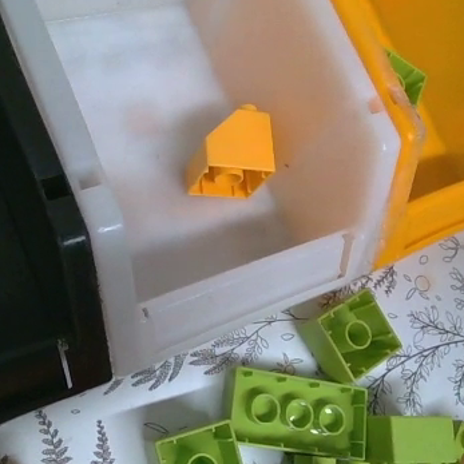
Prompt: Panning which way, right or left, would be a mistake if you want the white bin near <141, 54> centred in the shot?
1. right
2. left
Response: 1.

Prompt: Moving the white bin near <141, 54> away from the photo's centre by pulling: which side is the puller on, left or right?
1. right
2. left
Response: 2.

